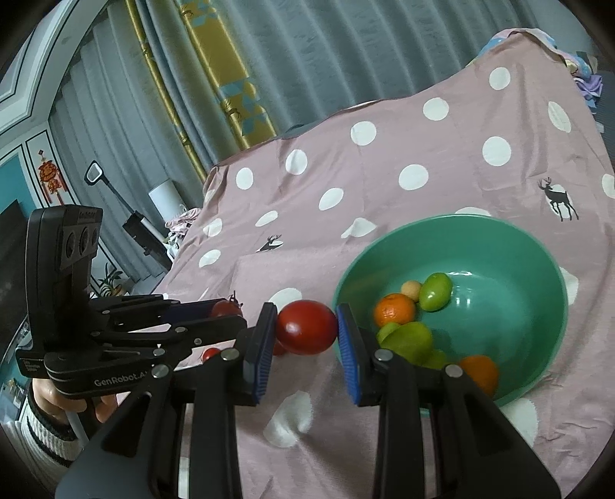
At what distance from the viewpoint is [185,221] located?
2.740 feet

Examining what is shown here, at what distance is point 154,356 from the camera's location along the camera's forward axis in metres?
0.092

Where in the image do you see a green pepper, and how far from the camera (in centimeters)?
[409, 339], 15.1 centimeters

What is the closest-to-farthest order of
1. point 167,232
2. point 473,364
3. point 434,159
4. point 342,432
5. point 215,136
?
point 473,364
point 342,432
point 434,159
point 215,136
point 167,232

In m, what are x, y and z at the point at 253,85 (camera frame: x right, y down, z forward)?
(-0.265, -0.787, 0.894)

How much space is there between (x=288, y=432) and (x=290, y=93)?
1.097m

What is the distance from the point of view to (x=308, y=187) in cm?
61.7

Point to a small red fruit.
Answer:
(210,352)

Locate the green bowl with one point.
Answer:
(538,261)

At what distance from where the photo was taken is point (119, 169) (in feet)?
4.108

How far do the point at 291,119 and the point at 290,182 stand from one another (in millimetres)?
480

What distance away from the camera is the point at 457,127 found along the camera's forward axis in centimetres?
39.1

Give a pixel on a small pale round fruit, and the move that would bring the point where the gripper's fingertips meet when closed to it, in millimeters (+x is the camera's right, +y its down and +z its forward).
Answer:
[410, 289], offset (110, 6, 110)

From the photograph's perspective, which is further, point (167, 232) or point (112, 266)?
point (112, 266)

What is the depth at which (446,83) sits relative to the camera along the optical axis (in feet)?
1.302

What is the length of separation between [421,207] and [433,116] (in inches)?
9.89

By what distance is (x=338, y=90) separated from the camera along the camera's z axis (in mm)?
813

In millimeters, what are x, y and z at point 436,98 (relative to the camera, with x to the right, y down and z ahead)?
(306, -367, 418)

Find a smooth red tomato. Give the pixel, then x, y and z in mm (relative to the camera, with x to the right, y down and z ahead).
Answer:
[306, 326], at (-1, 34, 103)

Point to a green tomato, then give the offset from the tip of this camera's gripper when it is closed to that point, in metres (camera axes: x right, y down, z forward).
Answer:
(435,291), offset (0.128, 0.005, 0.086)

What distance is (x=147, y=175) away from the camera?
1.271 metres

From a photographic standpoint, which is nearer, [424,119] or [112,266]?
[424,119]

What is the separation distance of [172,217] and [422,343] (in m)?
1.383
